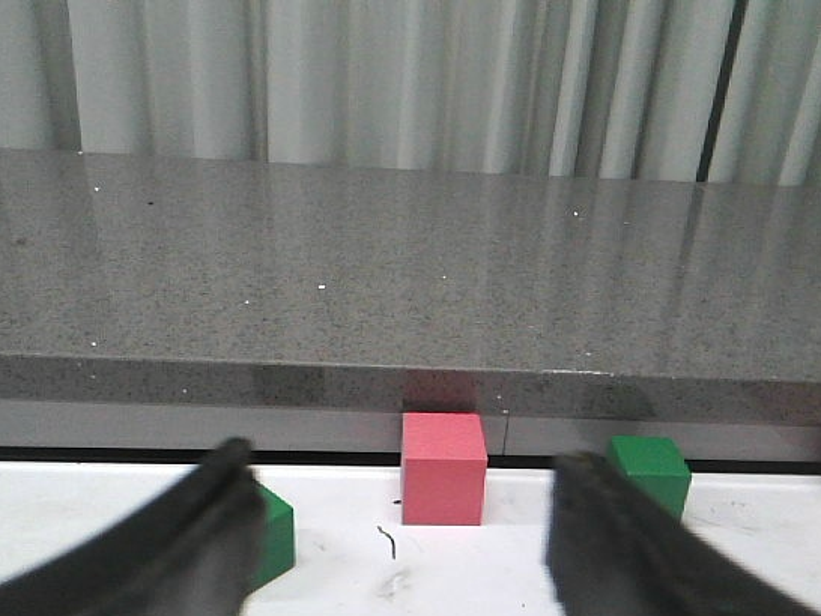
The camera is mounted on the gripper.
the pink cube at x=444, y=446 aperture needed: 59 mm
